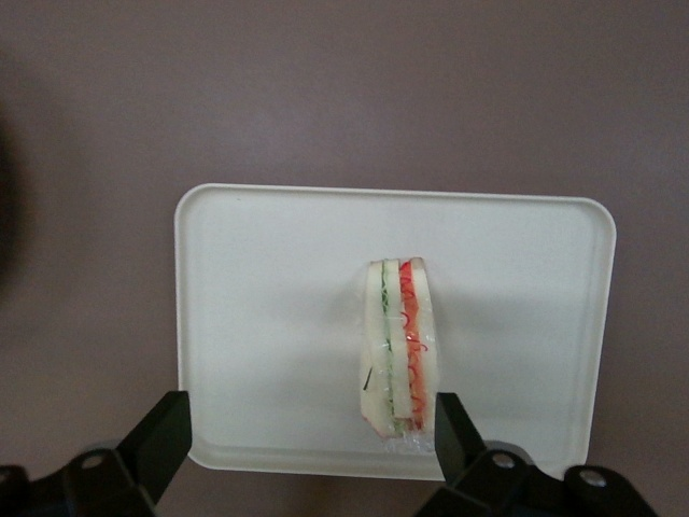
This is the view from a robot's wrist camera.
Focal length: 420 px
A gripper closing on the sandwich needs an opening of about six centimetres.
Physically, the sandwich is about fourteen centimetres in length.
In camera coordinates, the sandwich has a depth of thirty-one centimetres.
